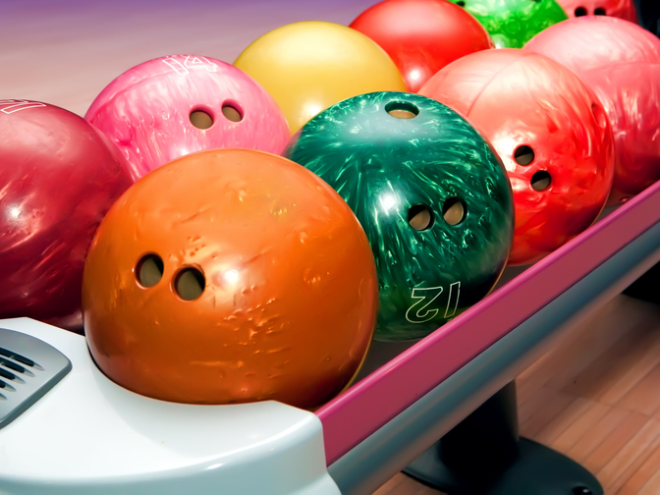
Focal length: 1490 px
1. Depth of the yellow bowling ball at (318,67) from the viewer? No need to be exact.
1.6 meters
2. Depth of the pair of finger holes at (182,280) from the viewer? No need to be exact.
1.2 meters
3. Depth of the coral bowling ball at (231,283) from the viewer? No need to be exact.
1.2 meters
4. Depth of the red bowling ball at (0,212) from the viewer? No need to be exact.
1.3 meters
